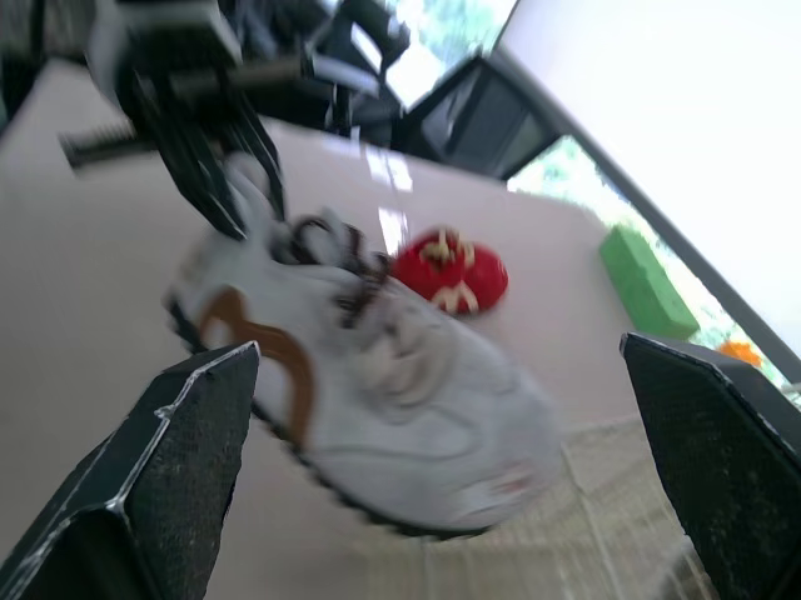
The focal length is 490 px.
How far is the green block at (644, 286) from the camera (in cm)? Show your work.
True span ≈ 6.0 cm
Opposite edges: (622, 300), (665, 274)
Span in the image = √((665 - 622)² + (300 - 274)²) = 50 px
Depth = focal length × true span / span in the image = 490 × 6.0 / 50 = 58.8 cm
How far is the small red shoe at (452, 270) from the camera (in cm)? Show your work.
True span ≈ 9.7 cm
Opposite edges: (412, 245), (497, 299)
Span in the image = √((497 - 412)² + (299 - 245)²) = 101 px
Depth = focal length × true span / span in the image = 490 × 9.7 / 101 = 47.1 cm
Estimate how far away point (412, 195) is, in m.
0.594
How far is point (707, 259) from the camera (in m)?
0.812
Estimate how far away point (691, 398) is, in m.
0.077
